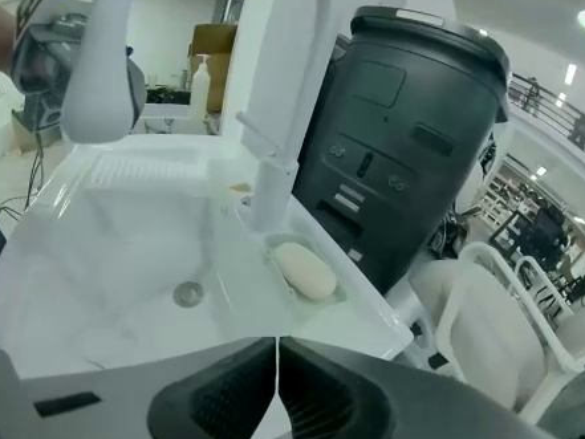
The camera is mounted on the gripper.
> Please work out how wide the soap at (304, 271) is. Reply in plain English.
Measured across, the soap at (304, 271) comes to 5.2 centimetres.
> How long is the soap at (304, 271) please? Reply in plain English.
The true length of the soap at (304, 271), not its pixel size, is 9.3 centimetres.
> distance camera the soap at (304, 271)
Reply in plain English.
The soap at (304, 271) appears at a camera distance of 25.1 centimetres.
